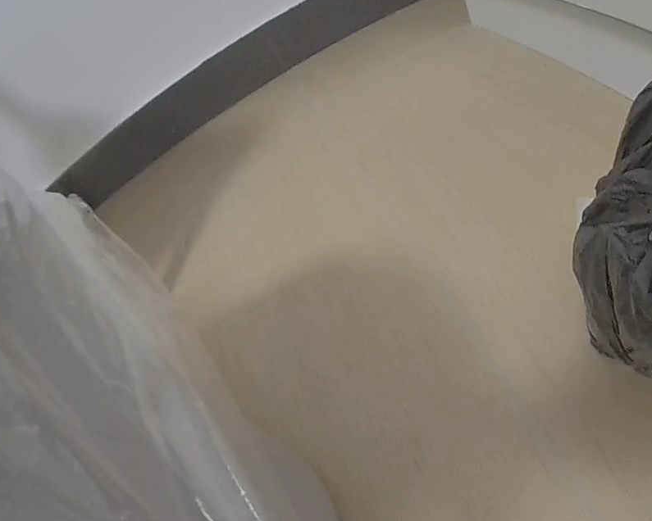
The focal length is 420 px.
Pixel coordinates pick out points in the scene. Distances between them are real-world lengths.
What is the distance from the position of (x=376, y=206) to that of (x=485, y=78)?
0.228m

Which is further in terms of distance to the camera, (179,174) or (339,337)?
(179,174)

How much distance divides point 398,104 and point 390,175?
141 millimetres

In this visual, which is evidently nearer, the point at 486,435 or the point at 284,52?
the point at 486,435

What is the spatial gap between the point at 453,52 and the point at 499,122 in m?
0.200

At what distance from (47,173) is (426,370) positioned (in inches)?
31.16

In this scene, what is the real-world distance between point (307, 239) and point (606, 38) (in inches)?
13.77

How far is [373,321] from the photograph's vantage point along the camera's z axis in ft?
1.061

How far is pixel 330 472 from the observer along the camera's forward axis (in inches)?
10.27

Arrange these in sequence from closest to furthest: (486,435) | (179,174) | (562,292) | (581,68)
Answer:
1. (486,435)
2. (562,292)
3. (581,68)
4. (179,174)

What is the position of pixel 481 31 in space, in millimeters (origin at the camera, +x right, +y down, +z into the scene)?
(210, -336, 560)

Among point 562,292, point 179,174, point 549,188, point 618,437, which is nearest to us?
point 618,437

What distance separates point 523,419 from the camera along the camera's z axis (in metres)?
0.222

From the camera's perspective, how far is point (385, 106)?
0.526m

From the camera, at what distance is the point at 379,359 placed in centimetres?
29.9

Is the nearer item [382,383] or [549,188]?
[382,383]

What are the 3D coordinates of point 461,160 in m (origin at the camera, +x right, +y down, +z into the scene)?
(0.127, -0.099, 0.397)

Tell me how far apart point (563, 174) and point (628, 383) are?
194mm

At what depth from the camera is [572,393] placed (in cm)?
21.7

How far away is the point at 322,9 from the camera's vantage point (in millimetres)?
712

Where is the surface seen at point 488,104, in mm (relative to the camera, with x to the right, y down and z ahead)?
(171, -175, 437)

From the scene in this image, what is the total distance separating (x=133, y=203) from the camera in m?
0.721

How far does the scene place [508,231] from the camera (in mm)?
316
